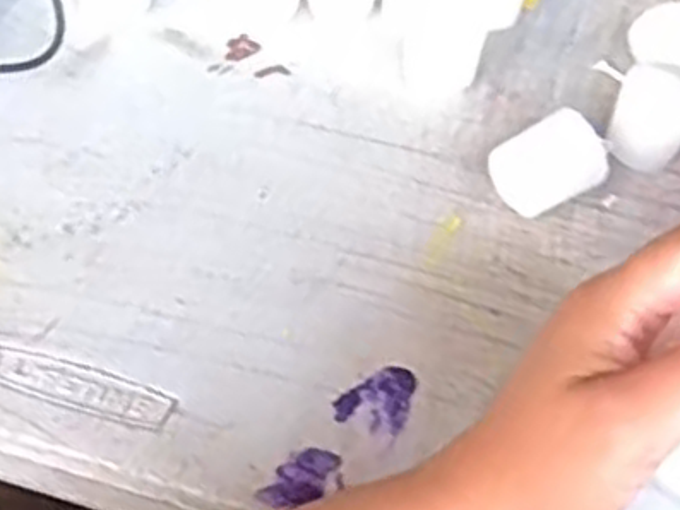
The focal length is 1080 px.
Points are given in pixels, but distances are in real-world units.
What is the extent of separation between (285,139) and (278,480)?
6.65 inches

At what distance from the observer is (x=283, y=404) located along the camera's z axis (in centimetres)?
42.7

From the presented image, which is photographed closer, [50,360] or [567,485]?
[567,485]

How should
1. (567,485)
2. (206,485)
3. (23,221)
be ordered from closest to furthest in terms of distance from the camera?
(567,485) → (206,485) → (23,221)

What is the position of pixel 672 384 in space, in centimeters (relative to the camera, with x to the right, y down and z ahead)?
(9.0, 3.5, 29.3)

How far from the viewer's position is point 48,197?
0.48 m

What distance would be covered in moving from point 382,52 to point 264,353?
0.18 metres

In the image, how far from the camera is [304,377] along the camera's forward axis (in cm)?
43.4

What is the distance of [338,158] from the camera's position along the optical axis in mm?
501

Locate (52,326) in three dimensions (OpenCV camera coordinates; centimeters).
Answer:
(-11.6, 2.9, 44.1)

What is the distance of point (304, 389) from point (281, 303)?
0.135 feet

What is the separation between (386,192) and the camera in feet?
1.61

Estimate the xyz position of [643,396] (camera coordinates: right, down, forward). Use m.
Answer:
(0.082, 0.038, 0.295)

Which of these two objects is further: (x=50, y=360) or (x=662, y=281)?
(x=50, y=360)

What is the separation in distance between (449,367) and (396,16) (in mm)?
200

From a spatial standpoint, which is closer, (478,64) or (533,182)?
(533,182)

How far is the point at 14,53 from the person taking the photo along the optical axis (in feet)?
1.75

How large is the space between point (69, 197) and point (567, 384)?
25.7 centimetres

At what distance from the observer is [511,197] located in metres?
0.49

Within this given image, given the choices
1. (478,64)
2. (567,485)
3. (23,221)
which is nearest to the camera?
(567,485)

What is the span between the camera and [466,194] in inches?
19.41

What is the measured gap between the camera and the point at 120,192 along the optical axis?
48.3 cm

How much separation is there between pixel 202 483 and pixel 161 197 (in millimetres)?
137
